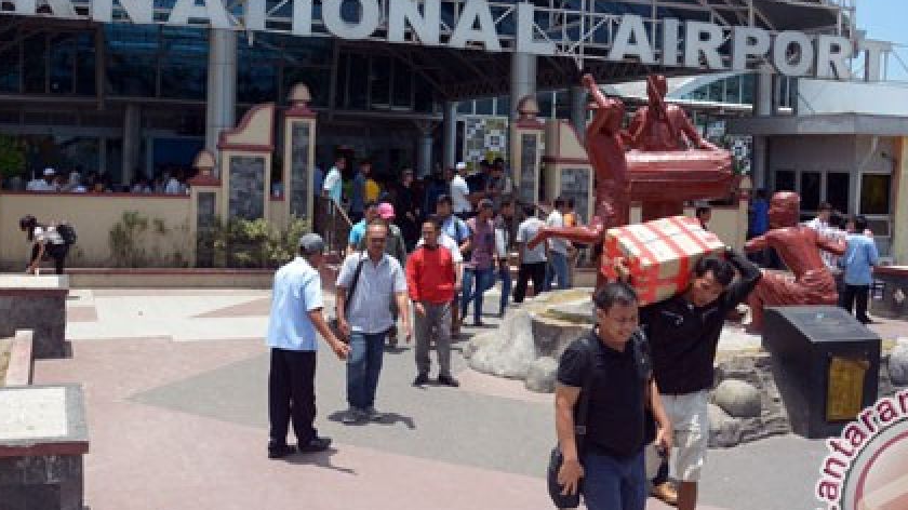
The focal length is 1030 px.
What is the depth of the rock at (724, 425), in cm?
781.2
